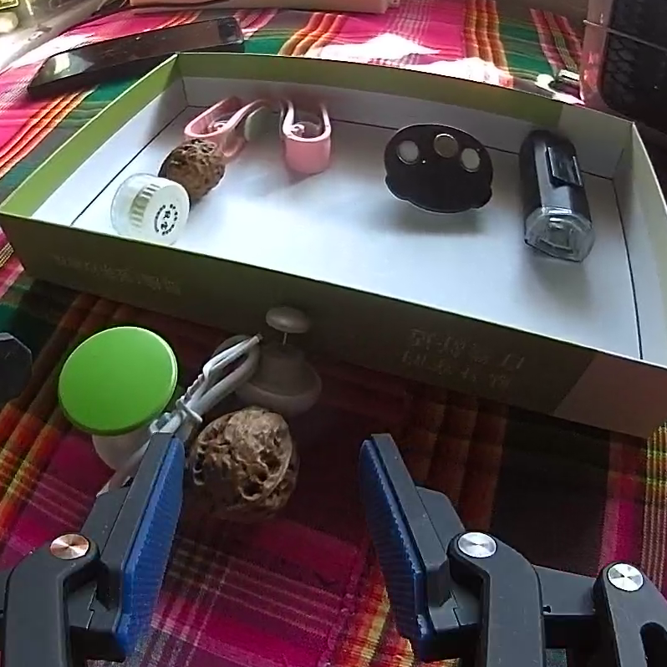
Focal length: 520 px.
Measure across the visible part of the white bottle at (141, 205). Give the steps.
Real span ~ 3.0 cm
Opposite edges: (111, 200), (188, 215)
Apparent span = sqrt((188 - 111)**2 + (215 - 200)**2) = 78 px
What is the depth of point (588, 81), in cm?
23.5
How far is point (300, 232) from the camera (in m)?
0.200
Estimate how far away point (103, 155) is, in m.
0.221
